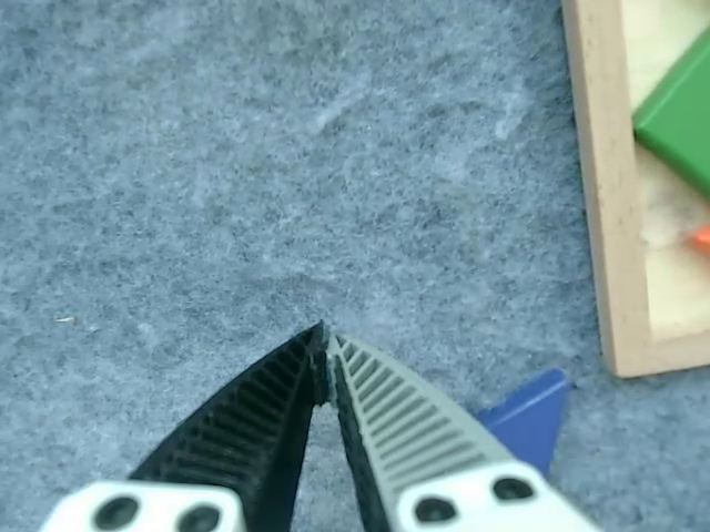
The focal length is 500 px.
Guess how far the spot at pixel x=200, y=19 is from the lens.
12.7 centimetres
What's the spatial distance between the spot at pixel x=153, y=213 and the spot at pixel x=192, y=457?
8.0 centimetres
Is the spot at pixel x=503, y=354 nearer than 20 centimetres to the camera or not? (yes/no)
Yes
